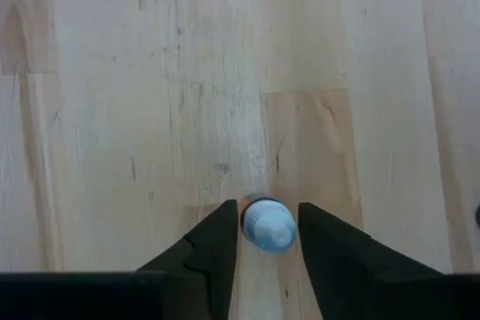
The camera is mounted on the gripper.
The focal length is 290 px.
Input: What width must the gripper clear to close on the small white-capped bottle, in cm?
Output: 1.9
